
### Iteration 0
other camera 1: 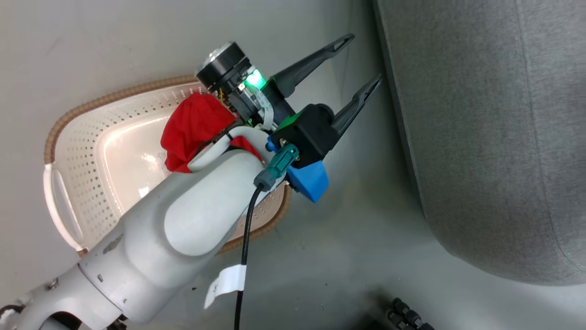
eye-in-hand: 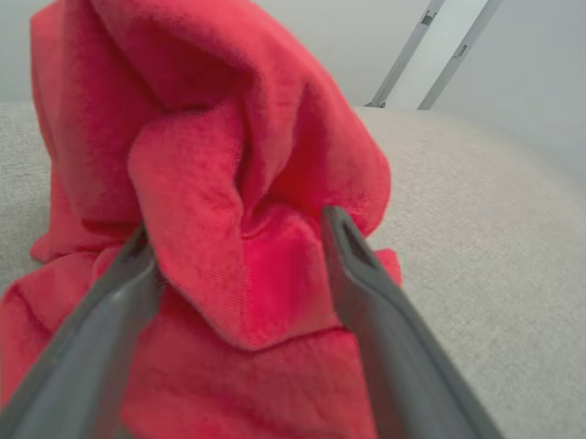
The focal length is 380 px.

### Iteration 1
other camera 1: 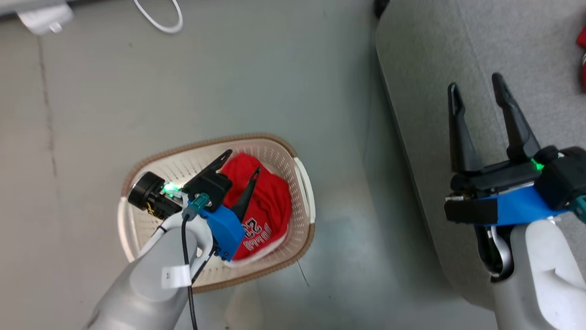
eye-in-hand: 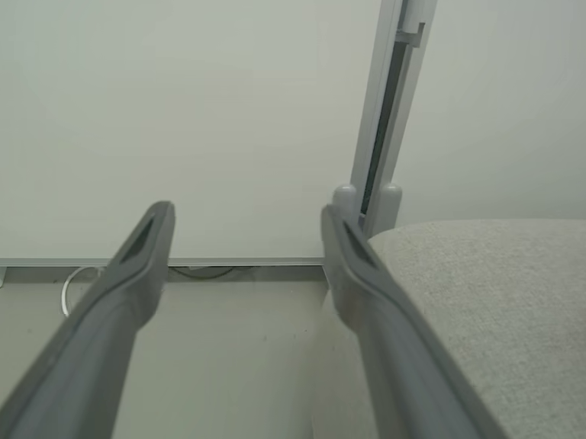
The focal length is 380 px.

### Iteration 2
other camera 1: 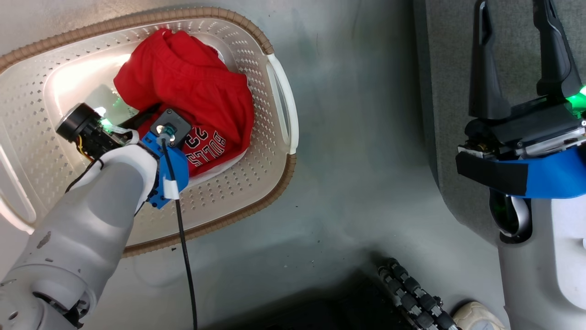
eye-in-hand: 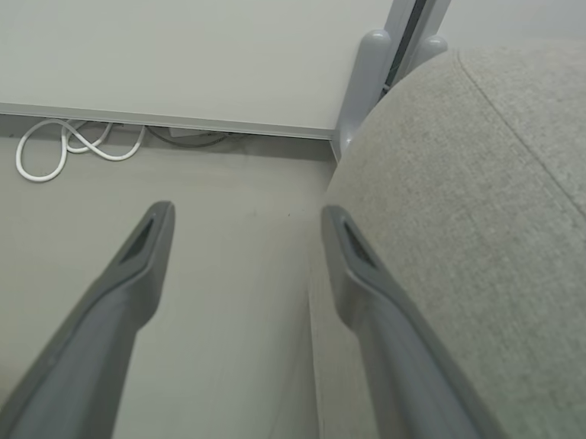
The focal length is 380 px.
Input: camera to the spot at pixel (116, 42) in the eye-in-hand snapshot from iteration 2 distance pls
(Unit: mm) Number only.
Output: 459
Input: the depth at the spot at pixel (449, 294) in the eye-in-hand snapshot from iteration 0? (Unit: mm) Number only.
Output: 239
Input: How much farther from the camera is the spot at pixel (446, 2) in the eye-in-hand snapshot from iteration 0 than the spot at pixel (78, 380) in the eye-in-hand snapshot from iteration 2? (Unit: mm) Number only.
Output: 924
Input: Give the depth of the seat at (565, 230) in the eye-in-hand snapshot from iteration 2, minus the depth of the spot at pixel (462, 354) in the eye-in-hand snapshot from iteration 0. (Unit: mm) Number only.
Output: -75
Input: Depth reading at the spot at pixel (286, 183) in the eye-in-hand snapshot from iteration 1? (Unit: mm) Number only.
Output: 632
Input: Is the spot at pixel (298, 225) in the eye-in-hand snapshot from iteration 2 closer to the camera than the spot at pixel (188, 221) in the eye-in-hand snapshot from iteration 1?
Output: Yep
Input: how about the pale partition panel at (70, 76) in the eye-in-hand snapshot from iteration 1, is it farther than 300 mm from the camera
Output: Yep
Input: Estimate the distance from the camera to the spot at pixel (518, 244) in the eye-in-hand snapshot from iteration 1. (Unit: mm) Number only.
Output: 337
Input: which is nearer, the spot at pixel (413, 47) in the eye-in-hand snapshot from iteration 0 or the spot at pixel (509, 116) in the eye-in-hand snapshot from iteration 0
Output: spot at pixel (509, 116) in the eye-in-hand snapshot from iteration 0
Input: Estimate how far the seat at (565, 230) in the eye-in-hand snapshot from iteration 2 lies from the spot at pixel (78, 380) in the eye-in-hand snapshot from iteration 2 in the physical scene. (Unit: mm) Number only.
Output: 144
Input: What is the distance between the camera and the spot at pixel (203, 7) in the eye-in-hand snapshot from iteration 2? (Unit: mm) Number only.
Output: 440
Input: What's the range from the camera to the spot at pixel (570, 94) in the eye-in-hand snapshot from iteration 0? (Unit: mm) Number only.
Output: 766
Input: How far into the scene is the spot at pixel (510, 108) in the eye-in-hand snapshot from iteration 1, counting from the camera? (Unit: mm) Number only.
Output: 607
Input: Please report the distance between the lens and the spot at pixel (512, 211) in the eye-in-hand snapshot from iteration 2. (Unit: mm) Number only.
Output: 144
